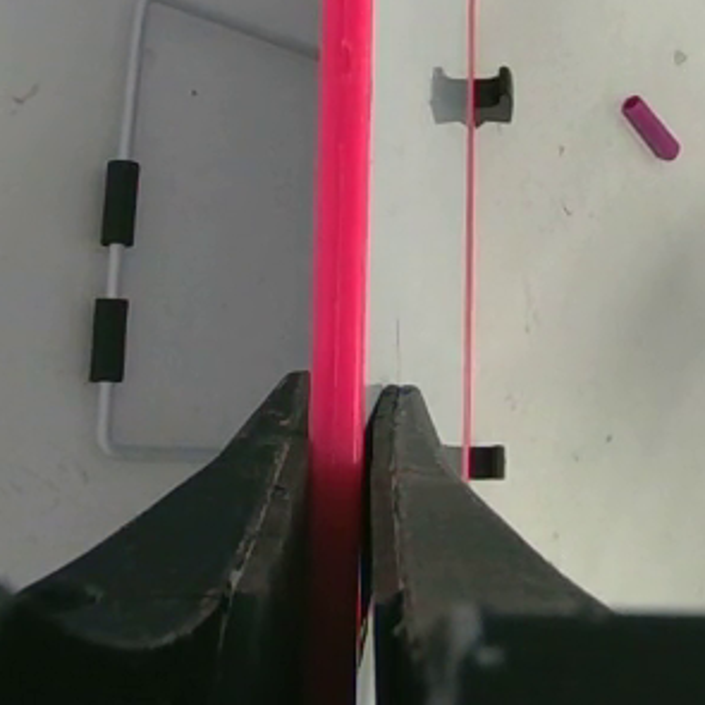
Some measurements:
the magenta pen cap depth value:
545 mm.
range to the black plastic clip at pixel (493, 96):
441 mm.
